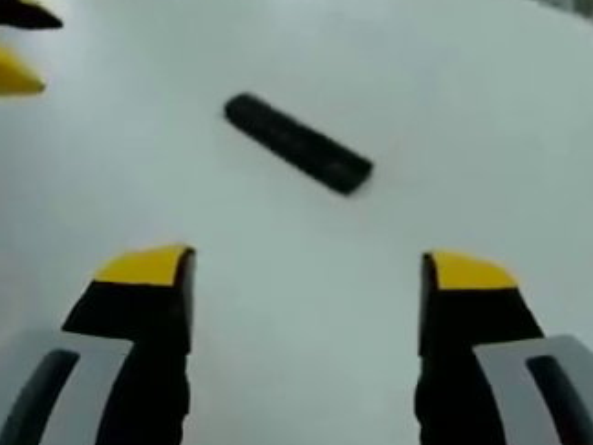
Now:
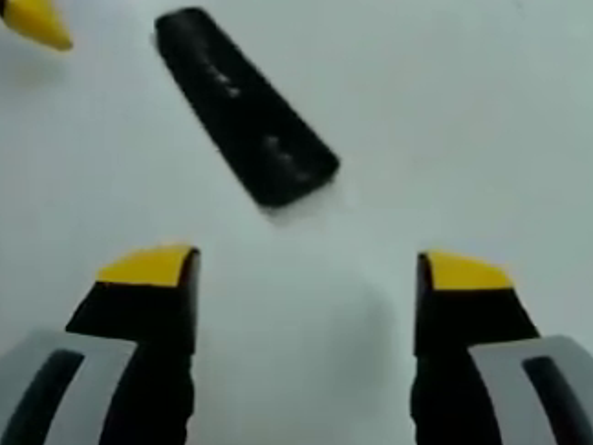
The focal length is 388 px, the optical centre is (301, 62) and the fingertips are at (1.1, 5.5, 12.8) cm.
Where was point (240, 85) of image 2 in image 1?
[283, 129]
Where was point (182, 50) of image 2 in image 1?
[249, 118]
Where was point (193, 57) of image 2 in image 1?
[251, 121]
